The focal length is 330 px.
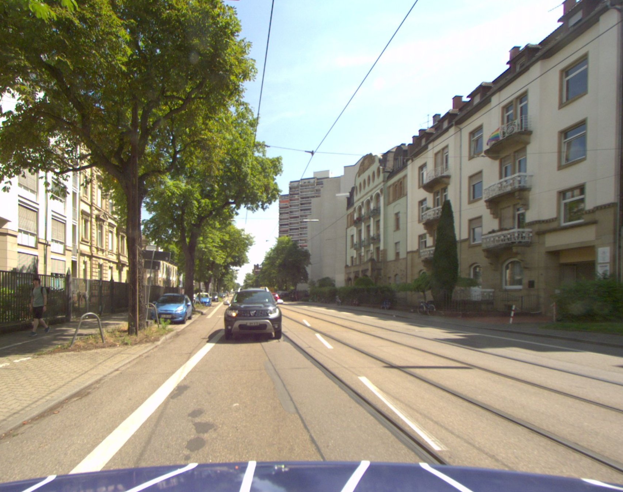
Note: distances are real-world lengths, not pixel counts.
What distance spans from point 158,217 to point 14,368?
16.1 meters

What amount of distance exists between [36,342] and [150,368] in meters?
4.91

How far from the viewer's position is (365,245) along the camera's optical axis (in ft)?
158

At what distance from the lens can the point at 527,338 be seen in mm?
14095

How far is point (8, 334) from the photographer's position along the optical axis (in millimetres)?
8792

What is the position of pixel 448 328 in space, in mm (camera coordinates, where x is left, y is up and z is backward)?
(-6207, -3950, -16612)

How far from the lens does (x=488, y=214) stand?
2818 cm

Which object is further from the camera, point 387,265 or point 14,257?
point 387,265

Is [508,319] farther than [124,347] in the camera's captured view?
Yes

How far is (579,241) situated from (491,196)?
7.16 m

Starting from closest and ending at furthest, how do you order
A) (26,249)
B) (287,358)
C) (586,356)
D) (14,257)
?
(287,358), (586,356), (14,257), (26,249)

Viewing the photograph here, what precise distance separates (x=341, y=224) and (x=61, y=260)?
1934 inches

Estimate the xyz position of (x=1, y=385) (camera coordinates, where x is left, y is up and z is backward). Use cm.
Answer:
(536, -236, -465)

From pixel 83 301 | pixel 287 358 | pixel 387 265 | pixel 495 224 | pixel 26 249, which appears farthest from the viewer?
pixel 387 265

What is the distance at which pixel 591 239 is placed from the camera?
20540 mm

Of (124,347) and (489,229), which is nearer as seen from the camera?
(124,347)

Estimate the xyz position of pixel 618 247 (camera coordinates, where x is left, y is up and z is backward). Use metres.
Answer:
(-14.58, -0.35, -19.42)

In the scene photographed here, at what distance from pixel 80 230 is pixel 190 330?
63.7 feet

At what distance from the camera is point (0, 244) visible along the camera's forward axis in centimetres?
1632

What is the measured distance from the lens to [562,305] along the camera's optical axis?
18.0 metres

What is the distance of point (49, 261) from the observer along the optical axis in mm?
20828

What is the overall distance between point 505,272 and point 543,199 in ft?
16.6

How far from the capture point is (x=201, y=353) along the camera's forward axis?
27.5 ft
